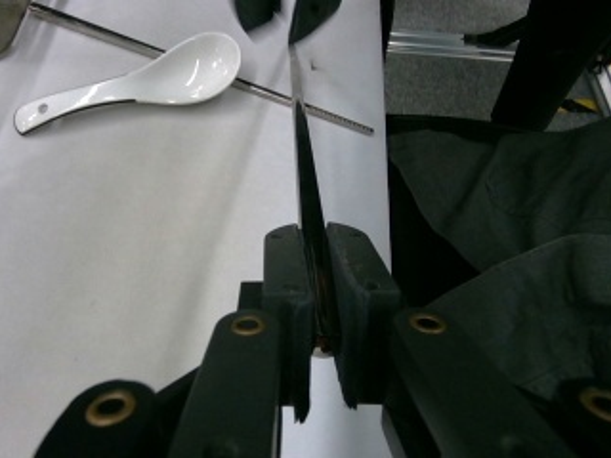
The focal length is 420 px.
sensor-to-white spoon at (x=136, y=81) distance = 0.235m
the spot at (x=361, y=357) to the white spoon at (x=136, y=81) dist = 0.220m
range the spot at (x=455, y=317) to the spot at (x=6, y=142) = 0.277m
